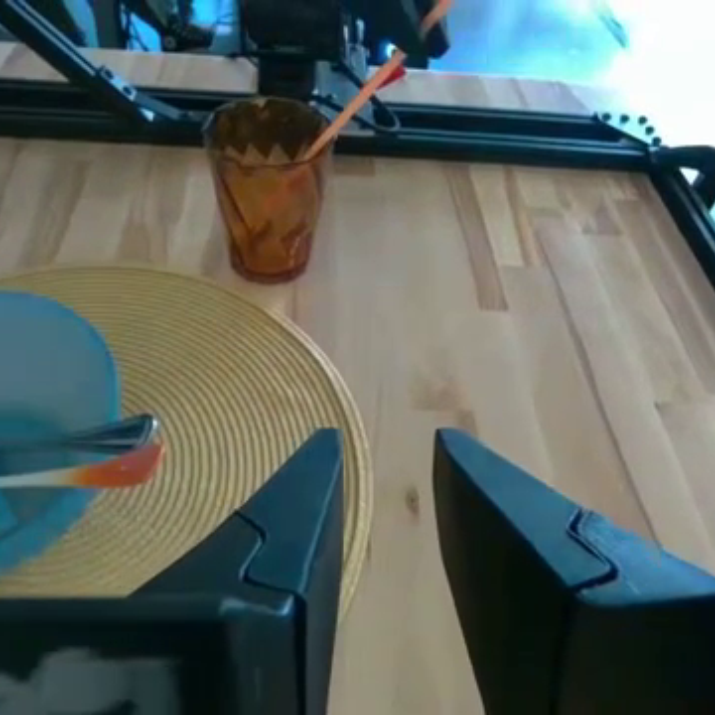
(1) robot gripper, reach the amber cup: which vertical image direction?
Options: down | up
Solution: up
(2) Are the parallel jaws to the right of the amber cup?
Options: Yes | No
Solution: Yes
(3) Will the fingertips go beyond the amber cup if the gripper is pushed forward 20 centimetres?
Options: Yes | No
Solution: No
